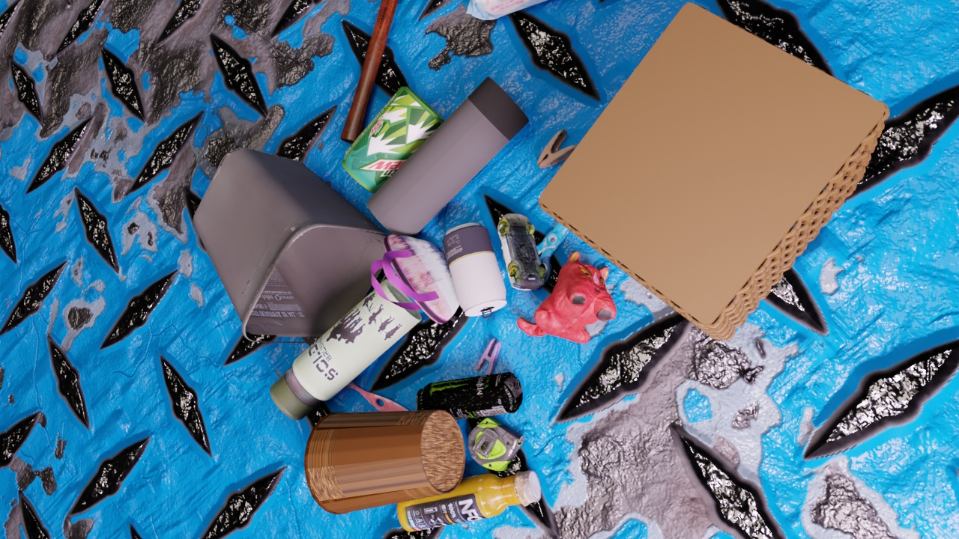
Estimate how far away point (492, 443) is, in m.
0.87
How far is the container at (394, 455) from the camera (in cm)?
87.7
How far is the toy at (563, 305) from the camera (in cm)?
87.3
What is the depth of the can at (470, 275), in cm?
91.7
